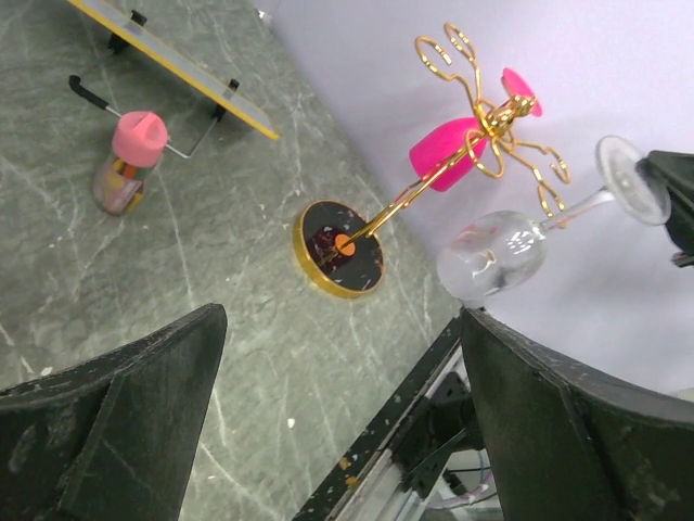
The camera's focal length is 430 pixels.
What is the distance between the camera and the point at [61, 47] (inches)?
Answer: 19.8
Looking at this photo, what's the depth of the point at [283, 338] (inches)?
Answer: 20.4
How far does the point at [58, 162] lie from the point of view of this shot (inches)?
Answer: 17.4
